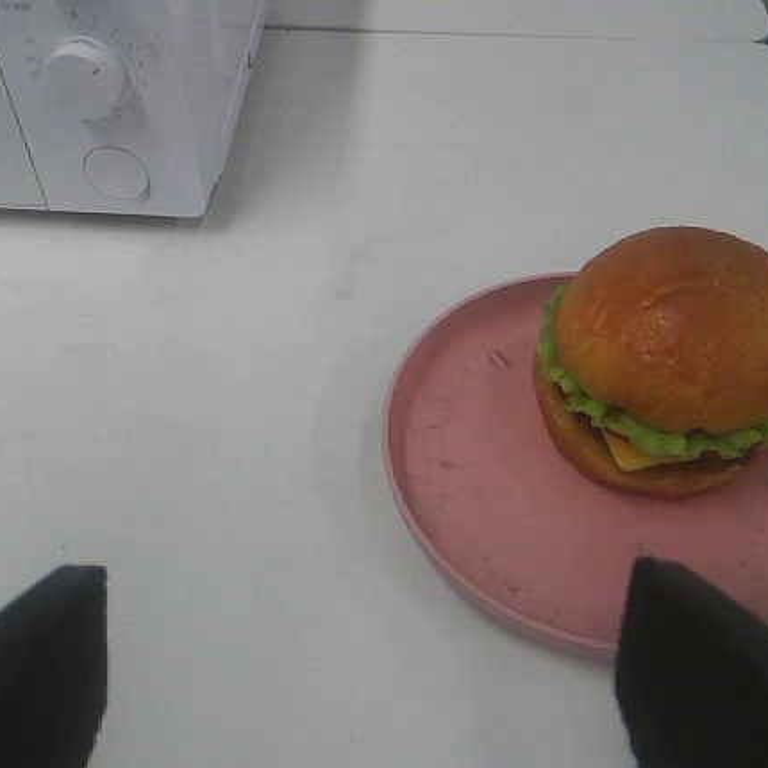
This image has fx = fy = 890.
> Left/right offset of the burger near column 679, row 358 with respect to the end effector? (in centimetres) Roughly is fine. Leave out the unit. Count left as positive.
-13
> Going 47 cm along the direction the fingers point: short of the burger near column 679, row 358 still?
no
